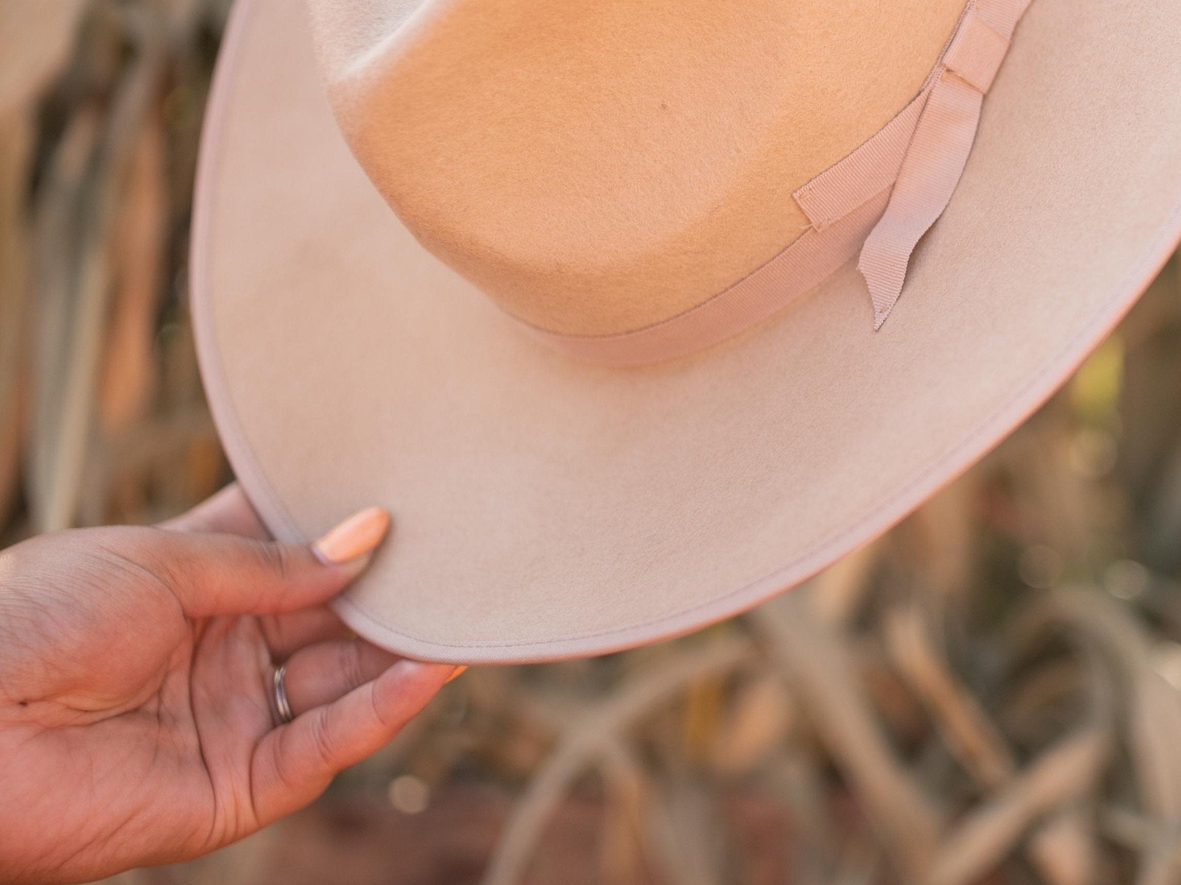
In this image, the depth of the felt hat is roughly 65.0 centimeters.
Looking through the camera, the wide flat brim is about 67.0 centimeters away.
Seen from the camera, the ribbon tail at (921, 187) lies at a depth of 68.3 centimeters.
Out of point (1060, 197) and point (1172, 730), closest to the camera is point (1060, 197).
The scene depth at point (93, 772) is 70.8 centimeters.
Seen from the camera, point (985, 126) lies at a depth of 69.3 centimeters.
